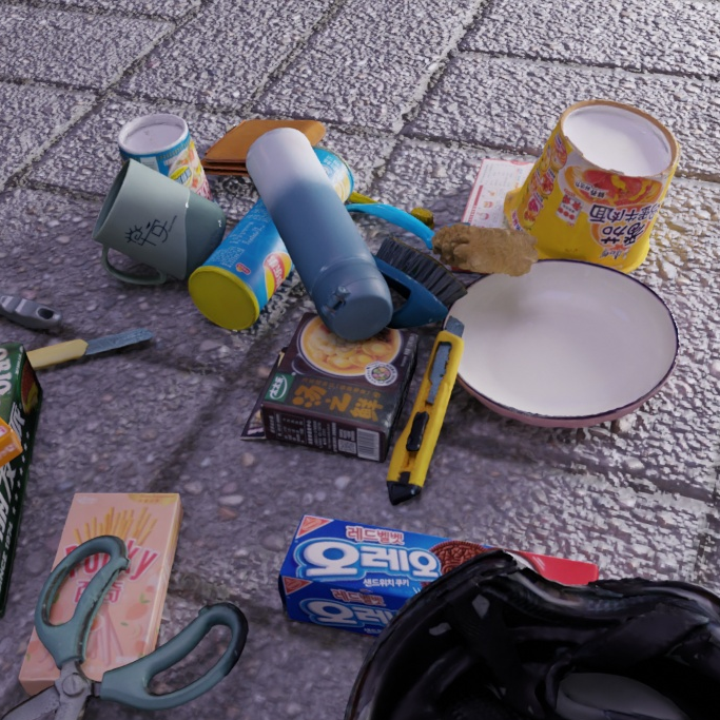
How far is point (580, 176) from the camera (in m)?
0.818
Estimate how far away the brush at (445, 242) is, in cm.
89.0
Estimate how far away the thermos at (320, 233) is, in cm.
83.7
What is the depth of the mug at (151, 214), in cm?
92.6
